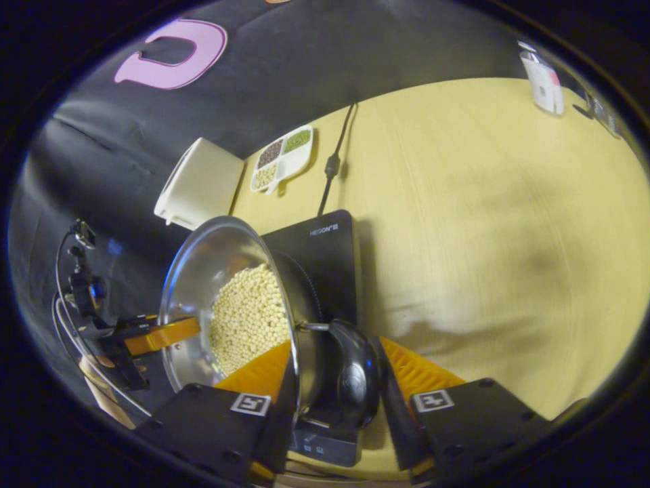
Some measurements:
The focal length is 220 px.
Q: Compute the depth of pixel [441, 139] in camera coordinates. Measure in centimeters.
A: It's 24.1 cm away.
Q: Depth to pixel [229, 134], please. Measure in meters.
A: The depth is 0.437 m.
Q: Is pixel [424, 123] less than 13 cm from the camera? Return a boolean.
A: False
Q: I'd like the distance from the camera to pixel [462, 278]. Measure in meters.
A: Somewhere near 0.181 m.
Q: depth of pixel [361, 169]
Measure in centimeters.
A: It's 30.0 cm away.
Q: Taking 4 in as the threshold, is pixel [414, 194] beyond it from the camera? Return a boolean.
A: True
